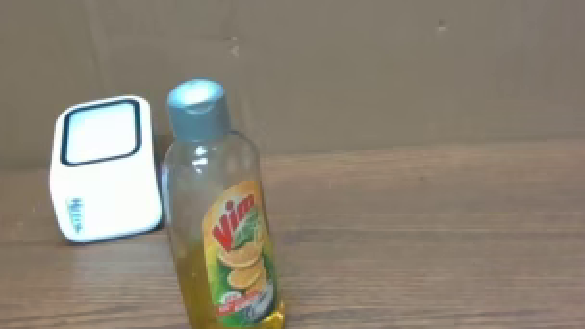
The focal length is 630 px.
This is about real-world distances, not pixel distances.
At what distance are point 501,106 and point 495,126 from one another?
1.9cm

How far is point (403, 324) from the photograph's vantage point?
385 mm

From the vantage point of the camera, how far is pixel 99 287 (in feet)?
1.494

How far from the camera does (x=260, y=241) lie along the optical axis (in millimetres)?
351

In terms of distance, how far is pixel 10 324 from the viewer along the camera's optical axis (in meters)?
0.426

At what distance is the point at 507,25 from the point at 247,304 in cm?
35.5

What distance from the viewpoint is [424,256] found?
1.469ft

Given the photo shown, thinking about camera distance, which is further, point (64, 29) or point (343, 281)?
point (64, 29)

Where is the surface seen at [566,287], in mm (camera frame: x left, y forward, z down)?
(-169, 400, 77)

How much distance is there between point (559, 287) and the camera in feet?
1.316

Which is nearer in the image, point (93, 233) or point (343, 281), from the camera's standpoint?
point (343, 281)

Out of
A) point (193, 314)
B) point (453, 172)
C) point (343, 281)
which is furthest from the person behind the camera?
point (453, 172)

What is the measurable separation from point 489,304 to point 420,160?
0.714ft

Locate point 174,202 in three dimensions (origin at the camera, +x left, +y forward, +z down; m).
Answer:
(0.065, 0.338, 0.021)

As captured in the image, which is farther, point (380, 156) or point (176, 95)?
point (380, 156)

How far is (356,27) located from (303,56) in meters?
0.056

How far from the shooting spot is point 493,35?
566mm

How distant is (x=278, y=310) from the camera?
1.235ft

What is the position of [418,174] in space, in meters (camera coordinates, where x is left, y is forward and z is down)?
(-0.110, 0.566, 0.009)

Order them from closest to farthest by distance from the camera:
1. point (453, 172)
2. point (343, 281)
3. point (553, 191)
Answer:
point (343, 281) → point (553, 191) → point (453, 172)

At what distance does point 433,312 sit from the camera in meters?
0.391

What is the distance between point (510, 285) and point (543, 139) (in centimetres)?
23.3

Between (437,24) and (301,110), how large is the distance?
0.148 m
